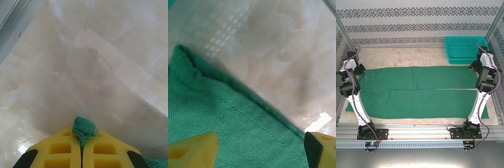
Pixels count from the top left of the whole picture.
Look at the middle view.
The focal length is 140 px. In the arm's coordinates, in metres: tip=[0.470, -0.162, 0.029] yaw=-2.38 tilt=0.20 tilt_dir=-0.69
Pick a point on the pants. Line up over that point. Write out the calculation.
Pants: at (219, 119)
Spot straight below the gripper: (262, 124)
Offset right in the image ~ -0.035 m
Offset up in the image ~ 0.004 m
Image right, in the arm's axes = (cos(yaw), sin(yaw)) = (cos(-2.38), sin(-2.38)) = (-0.724, -0.690)
Image up, in the arm's axes = (-sin(yaw), cos(yaw)) = (0.690, -0.724)
Move = offset right * image right + offset up * image up = -0.035 * (-0.724, -0.690) + 0.004 * (0.690, -0.724) = (0.028, 0.021) m
Target = tip + move = (0.470, -0.162) + (0.028, 0.021) = (0.498, -0.141) m
Length of the move = sqrt(0.028**2 + 0.021**2) = 0.035 m
Lined up before moving (within 0.02 m)? 0.035 >= 0.02, so no
